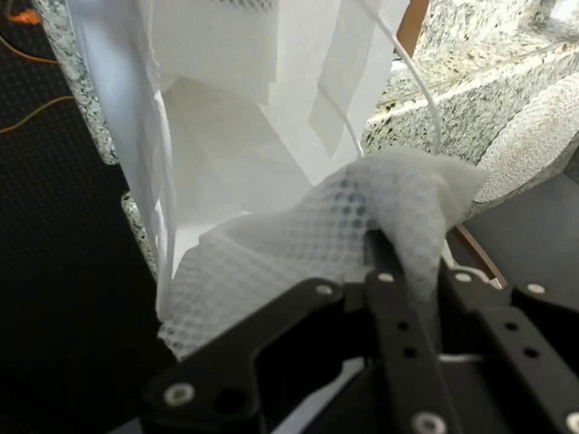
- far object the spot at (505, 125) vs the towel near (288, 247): the spot at (505, 125)
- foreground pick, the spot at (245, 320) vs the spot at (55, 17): the spot at (245, 320)
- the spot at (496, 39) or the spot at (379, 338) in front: the spot at (379, 338)
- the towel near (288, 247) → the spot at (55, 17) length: 39.8 cm
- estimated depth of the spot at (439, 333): 12.9 cm
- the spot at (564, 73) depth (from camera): 84.5 cm
